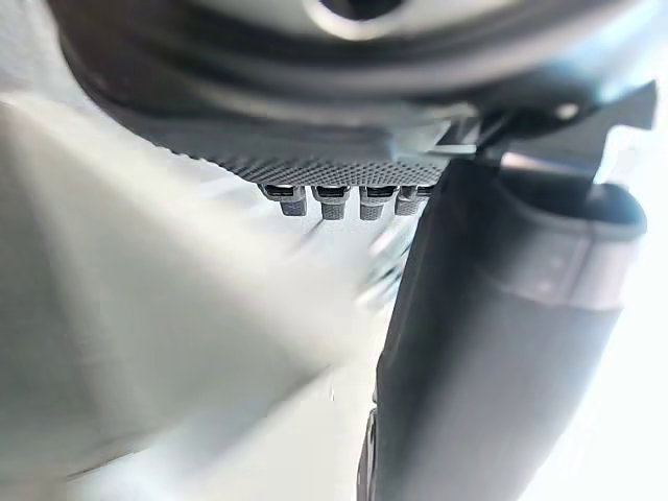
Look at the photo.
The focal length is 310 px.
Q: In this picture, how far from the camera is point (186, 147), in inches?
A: Around 2.3 inches.
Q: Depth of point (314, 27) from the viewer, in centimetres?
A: Looks like 3.8 centimetres.
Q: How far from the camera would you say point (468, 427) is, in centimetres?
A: Its depth is about 5.7 centimetres.
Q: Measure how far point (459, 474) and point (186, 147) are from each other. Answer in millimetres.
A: About 83 millimetres.
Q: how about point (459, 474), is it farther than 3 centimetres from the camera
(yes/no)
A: Yes
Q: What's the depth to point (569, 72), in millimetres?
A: It's roughly 40 millimetres from the lens.
